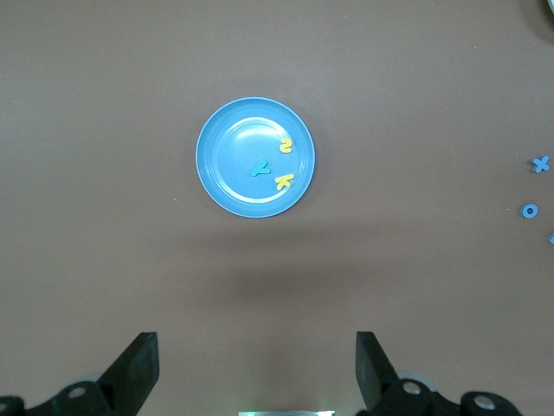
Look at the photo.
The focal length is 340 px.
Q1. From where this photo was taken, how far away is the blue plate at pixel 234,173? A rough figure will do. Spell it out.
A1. fifty-eight centimetres

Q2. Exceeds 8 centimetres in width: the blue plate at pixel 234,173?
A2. yes

